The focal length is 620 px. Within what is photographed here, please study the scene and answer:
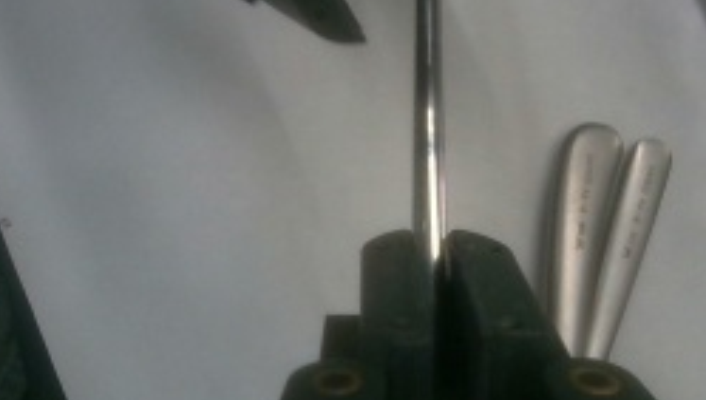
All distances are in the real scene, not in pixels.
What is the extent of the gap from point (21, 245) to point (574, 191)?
0.519 ft

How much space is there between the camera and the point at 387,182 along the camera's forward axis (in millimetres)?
181

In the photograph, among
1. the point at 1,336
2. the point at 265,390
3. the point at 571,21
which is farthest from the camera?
the point at 1,336

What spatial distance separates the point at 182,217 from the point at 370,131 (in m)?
0.06

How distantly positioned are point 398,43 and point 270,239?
0.229 ft

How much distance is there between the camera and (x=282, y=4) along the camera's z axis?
11.7 cm

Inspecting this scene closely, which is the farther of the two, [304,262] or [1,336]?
[1,336]

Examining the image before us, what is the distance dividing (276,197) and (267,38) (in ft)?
0.15

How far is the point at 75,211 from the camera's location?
6.92 inches

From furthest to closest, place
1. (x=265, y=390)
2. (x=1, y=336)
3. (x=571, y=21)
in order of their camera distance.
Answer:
(x=1, y=336) → (x=571, y=21) → (x=265, y=390)

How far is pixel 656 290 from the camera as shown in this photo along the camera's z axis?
18.0cm

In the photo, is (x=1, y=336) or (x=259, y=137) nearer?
(x=259, y=137)

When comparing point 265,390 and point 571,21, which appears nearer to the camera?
point 265,390

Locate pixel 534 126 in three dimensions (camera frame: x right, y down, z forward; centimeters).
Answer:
(5.5, -2.2, 18.6)

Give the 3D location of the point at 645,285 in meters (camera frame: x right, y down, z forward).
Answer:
(0.088, 0.026, 0.180)

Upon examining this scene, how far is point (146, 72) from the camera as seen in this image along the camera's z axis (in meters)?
0.18

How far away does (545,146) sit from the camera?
185 millimetres

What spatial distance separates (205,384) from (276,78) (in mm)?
90

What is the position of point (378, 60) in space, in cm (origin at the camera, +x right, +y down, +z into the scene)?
(0.8, -4.1, 18.6)

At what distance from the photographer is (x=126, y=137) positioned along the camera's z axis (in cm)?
18.0

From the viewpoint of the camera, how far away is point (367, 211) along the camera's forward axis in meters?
0.18

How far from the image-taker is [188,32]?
18.5 cm

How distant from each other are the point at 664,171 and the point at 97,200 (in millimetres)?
166
